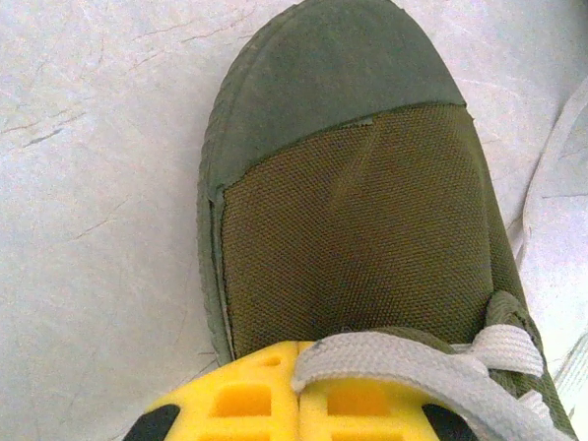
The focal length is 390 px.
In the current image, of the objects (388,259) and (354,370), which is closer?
(354,370)

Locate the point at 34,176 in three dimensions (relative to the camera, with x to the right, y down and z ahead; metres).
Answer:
(-0.069, -0.012, 0.102)

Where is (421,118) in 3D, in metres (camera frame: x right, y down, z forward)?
(0.036, -0.029, 0.108)

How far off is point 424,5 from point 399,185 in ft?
0.36

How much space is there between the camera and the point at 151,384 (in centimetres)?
11.2

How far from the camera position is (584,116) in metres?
0.21

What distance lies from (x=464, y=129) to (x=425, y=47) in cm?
2.7

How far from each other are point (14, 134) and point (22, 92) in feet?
0.04

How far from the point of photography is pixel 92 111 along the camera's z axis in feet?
0.36

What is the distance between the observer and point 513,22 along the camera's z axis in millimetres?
192

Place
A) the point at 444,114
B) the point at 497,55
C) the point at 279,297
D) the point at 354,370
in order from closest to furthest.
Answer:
the point at 354,370 → the point at 279,297 → the point at 444,114 → the point at 497,55

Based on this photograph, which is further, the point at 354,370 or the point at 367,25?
the point at 367,25

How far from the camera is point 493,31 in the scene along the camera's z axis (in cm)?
18.6

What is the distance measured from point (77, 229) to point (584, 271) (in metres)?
0.24

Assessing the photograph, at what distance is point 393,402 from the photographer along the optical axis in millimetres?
64

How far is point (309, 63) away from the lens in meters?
0.10

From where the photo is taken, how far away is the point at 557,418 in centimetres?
8.8

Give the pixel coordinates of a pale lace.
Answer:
[401, 359]
